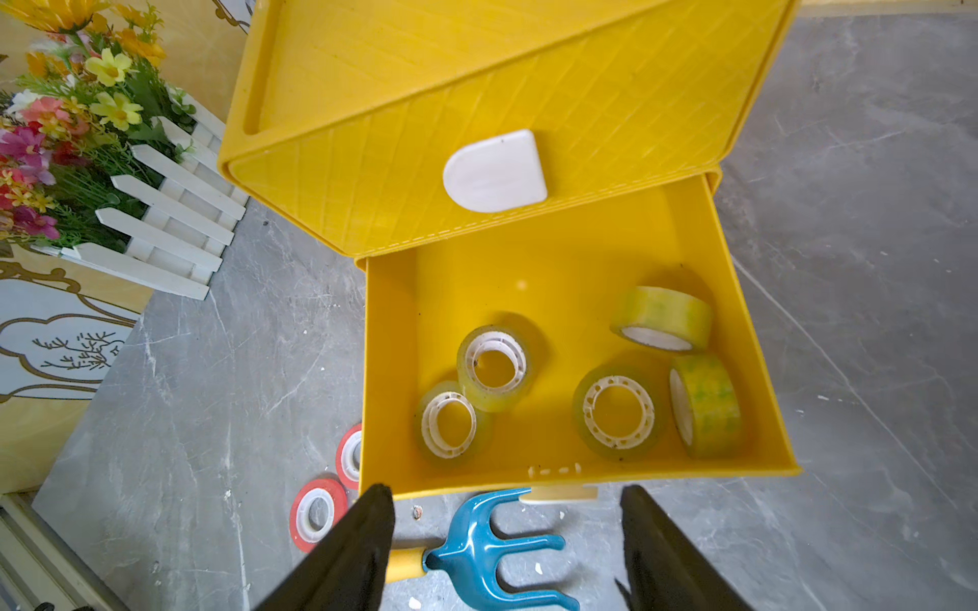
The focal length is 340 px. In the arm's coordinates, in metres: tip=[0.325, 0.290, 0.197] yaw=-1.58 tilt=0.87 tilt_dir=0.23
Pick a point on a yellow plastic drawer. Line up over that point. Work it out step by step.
Yellow plastic drawer: pixel (548, 270)
Spot straight below the gripper: (543, 483)
Offset right in the image ≈ 0.003 m
Offset up in the image ≈ 0.119 m
Image right, in the arm's axes = (cos(yaw), sin(yaw)) = (cos(-1.58), sin(-1.58)) = (-0.009, -1.000)
Image up, in the arm's axes = (-sin(yaw), cos(yaw)) = (1.000, -0.009)
Move = offset right × image right + offset up × image up = 0.003 × (-0.009, -1.000) + 0.119 × (1.000, -0.009) = (0.119, -0.004) m
New position = tip + move = (0.325, 0.290) + (0.119, -0.004) = (0.444, 0.286) m
Length of the move = √(0.119² + (-0.004)²) = 0.119 m
Lined up before moving (within 0.02 m)? 0.119 ≥ 0.02, so no
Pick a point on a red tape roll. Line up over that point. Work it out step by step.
Red tape roll: pixel (321, 489)
Spot straight below the gripper: (543, 483)
Offset right in the image ≈ -0.217 m
Offset up in the image ≈ -0.018 m
Image right, in the arm's axes = (cos(yaw), sin(yaw)) = (cos(-1.58), sin(-1.58)) = (-0.009, -1.000)
Image up, in the arm's axes = (-sin(yaw), cos(yaw)) = (1.000, -0.009)
Move = offset right × image right + offset up × image up = -0.217 × (-0.009, -1.000) + (-0.018) × (1.000, -0.009) = (-0.016, 0.217) m
New position = tip + move = (0.325, 0.290) + (-0.016, 0.217) = (0.309, 0.507) m
Length of the move = √((-0.016)² + 0.217²) = 0.218 m
Lined up before moving (within 0.02 m)? 0.218 ≥ 0.02, so no
